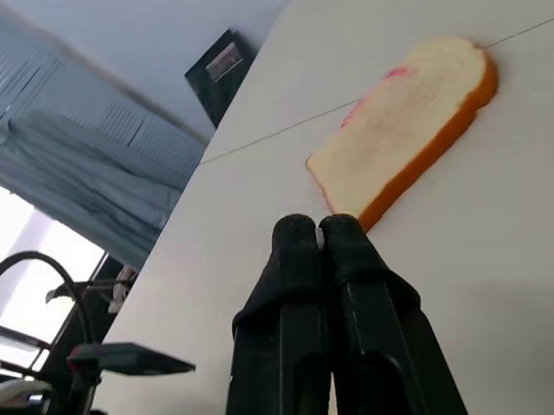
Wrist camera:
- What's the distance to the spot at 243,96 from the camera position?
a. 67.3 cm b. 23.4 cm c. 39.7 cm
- a.
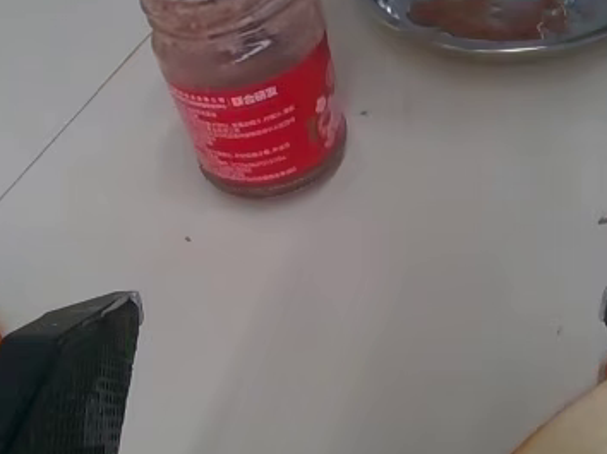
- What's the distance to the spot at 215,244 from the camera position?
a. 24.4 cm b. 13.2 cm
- a.
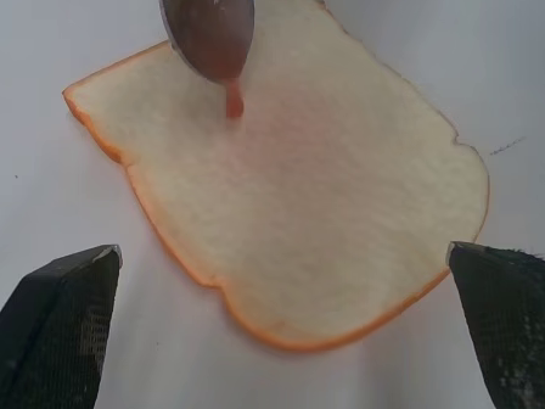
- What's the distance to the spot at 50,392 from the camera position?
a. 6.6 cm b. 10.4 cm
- a.
